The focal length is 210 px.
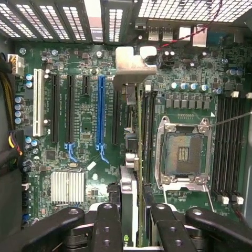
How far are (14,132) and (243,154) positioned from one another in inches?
12.24

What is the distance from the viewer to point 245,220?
0.966 ft

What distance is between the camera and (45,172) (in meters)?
0.28

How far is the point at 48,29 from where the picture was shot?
22.6cm

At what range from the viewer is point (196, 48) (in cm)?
26.3

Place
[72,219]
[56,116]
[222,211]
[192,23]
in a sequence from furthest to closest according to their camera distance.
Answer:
[222,211]
[56,116]
[192,23]
[72,219]

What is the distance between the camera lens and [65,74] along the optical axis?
0.888 feet

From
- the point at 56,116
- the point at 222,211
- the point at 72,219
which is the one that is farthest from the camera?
the point at 222,211

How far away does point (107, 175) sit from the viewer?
0.28 m

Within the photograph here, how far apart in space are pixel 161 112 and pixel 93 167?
0.12 metres

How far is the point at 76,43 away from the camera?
0.27m

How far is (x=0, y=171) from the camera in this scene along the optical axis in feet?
0.71

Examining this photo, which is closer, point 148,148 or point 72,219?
point 72,219

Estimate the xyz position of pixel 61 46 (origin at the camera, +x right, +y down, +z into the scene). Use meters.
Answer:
(-0.086, -0.104, 0.269)

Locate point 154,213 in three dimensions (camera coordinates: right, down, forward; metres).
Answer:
(0.014, 0.044, 0.105)

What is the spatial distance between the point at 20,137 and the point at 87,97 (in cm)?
10.2

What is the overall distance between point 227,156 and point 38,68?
285 mm

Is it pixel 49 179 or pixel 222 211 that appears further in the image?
pixel 222 211

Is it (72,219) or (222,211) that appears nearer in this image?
(72,219)

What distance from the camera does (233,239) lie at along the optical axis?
8.6cm

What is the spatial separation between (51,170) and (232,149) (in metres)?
0.25

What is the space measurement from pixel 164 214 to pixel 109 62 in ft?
0.71

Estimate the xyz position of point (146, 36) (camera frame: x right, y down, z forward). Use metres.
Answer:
(0.026, -0.116, 0.269)
